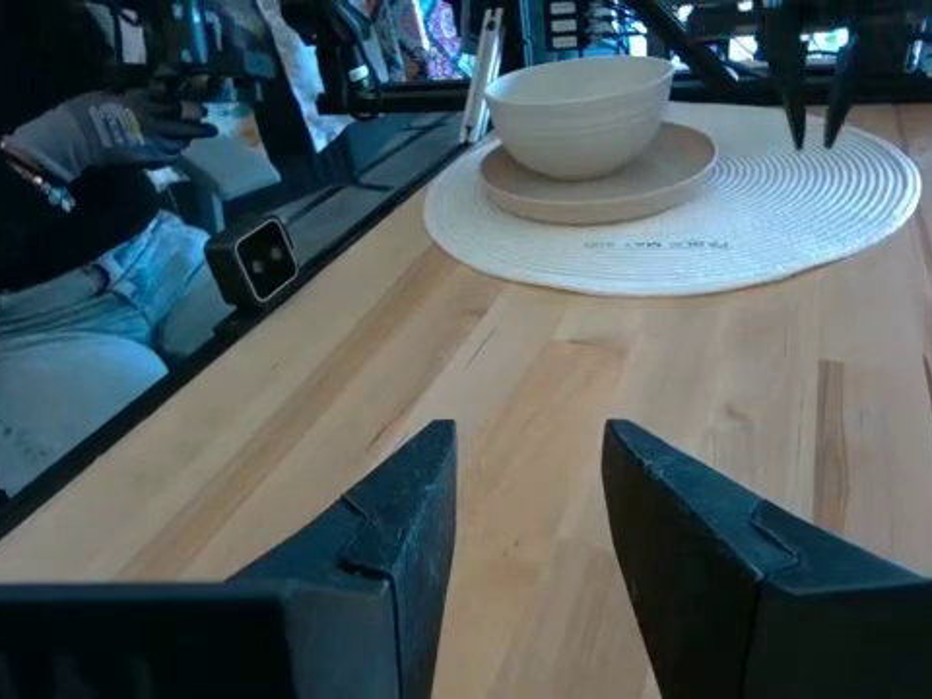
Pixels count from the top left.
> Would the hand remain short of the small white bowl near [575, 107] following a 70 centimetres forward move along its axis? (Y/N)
N
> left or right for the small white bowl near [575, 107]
Going by the photo, right.
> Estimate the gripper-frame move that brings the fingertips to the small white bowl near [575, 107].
It's 5.1 centimetres right, 5.8 centimetres up and 36.6 centimetres forward.
